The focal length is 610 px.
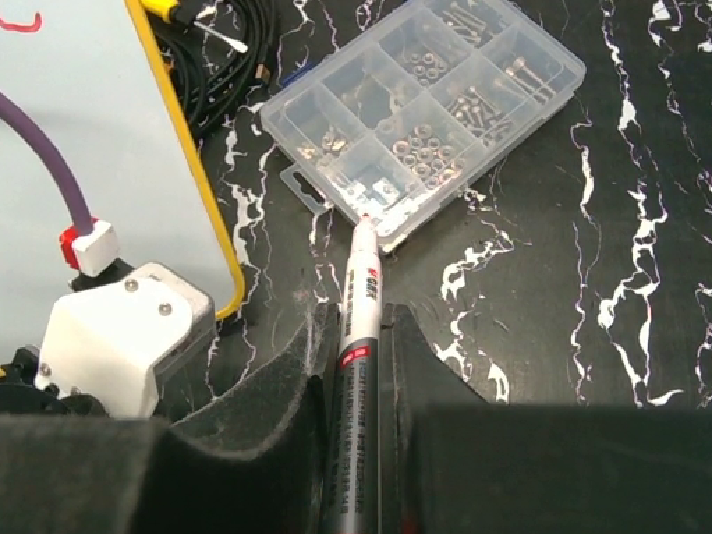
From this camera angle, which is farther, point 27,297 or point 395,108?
point 395,108

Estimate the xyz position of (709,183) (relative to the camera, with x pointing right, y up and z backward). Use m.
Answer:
(0.264, 0.062, -0.430)

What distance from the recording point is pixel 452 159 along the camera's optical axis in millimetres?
403

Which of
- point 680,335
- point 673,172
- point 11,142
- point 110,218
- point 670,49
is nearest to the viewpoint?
point 11,142

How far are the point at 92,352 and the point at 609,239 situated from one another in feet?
1.11

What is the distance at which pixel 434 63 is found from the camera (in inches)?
16.84

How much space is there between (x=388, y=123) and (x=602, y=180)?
16.6 cm

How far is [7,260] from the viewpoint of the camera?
348 millimetres

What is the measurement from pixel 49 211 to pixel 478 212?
27.3cm

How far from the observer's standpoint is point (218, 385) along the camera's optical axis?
404mm

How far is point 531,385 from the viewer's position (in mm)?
392

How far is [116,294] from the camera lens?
0.856 feet

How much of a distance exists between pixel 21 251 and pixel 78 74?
11.0 centimetres

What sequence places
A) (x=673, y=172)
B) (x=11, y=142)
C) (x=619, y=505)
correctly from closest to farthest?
(x=619, y=505), (x=11, y=142), (x=673, y=172)

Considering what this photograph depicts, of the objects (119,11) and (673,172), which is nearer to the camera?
(119,11)

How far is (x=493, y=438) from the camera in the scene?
3.3 cm

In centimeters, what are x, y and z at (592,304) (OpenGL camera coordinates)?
(16.3, -2.6, -40.7)

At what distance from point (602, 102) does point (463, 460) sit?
485 mm

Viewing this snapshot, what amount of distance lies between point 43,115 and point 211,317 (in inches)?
5.41

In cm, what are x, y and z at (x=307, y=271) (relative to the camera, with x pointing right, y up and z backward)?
(-3.3, -0.3, -42.6)

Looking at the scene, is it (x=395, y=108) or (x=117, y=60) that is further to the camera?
(x=395, y=108)

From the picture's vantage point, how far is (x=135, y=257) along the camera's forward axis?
35.9cm

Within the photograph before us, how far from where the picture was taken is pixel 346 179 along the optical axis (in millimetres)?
404
